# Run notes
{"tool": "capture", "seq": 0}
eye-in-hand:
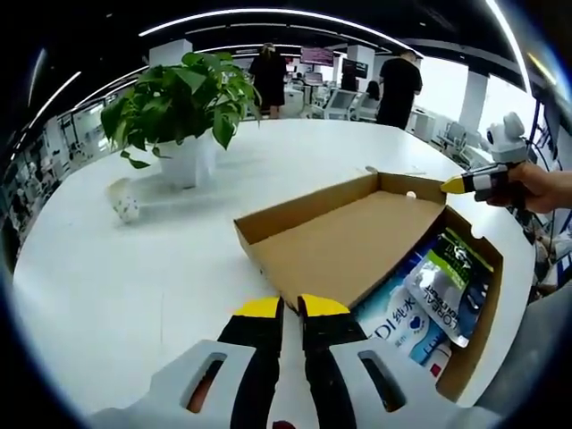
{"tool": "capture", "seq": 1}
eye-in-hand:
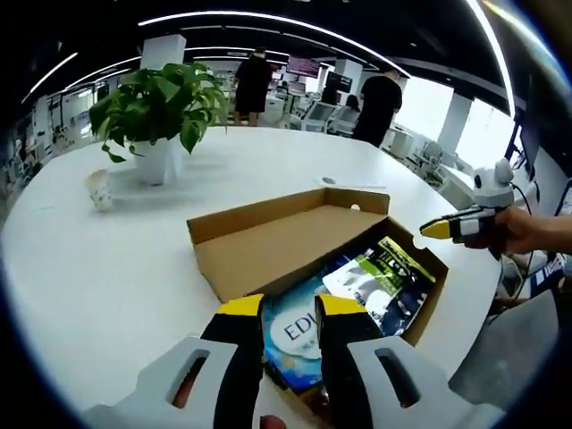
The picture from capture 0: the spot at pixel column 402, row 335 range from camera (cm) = 14.8
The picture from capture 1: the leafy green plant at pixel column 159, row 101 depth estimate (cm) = 24.6
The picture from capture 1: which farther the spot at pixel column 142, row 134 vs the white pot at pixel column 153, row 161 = white pot at pixel column 153, row 161
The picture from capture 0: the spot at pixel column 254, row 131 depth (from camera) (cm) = 73.0
